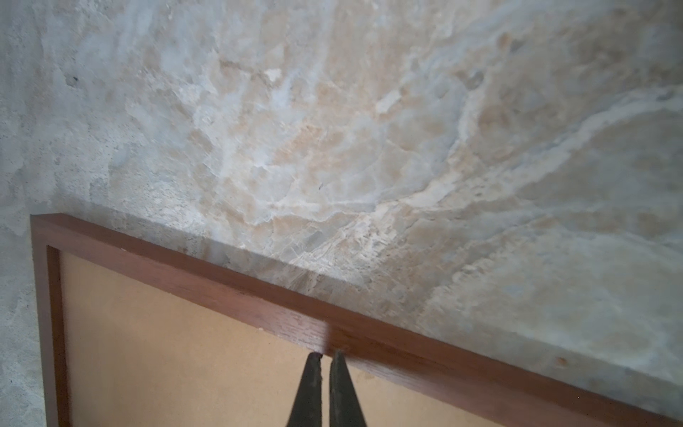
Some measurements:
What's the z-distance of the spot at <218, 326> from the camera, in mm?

131 millimetres

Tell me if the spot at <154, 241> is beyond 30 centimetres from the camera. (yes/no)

No

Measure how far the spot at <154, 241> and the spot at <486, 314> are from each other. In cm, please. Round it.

18 centimetres

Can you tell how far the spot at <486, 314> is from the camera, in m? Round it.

0.10 metres

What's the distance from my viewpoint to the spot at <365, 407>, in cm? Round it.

11 centimetres

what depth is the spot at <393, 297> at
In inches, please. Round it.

4 inches

